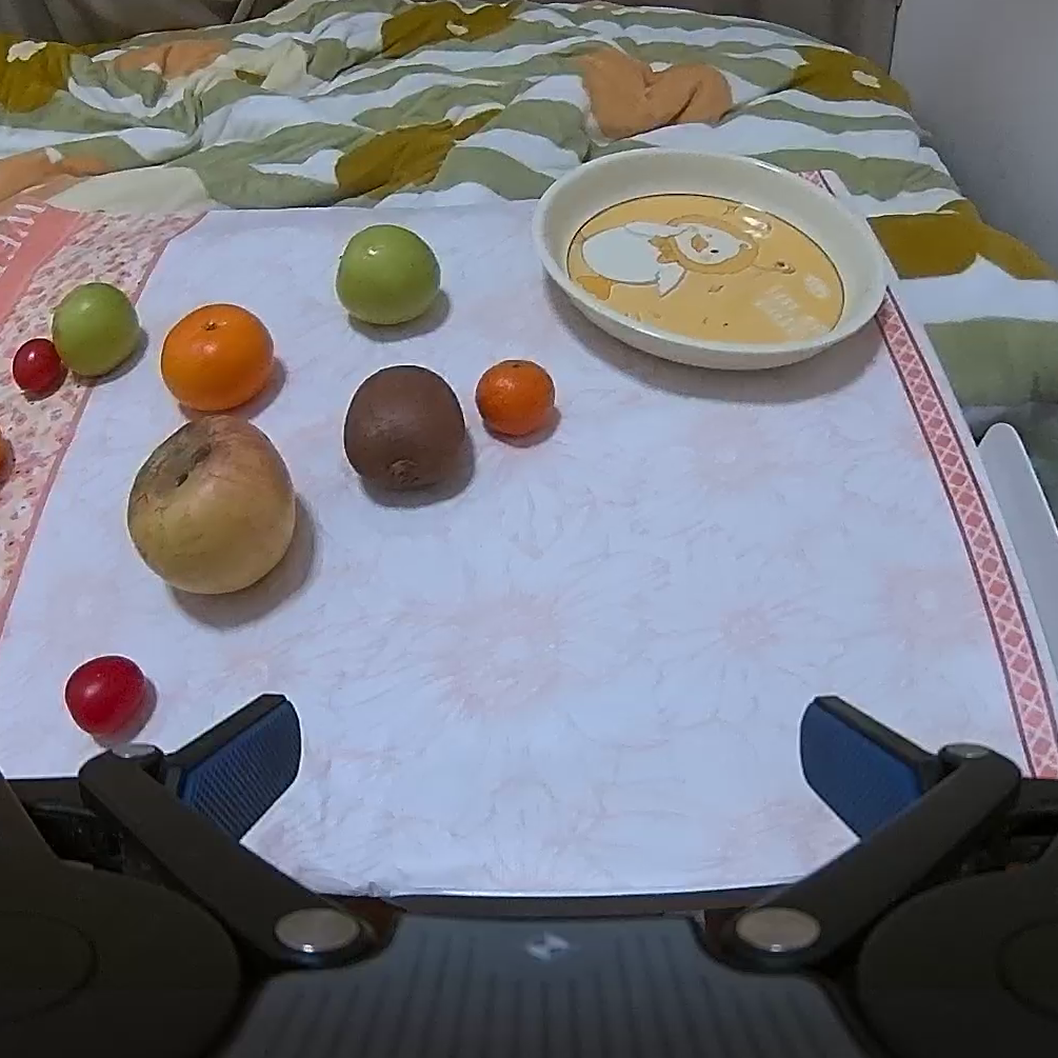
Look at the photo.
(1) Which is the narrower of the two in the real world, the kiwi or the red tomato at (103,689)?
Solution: The red tomato
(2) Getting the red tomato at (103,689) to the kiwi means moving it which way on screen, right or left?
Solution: Right
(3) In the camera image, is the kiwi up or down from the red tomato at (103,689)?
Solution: Up
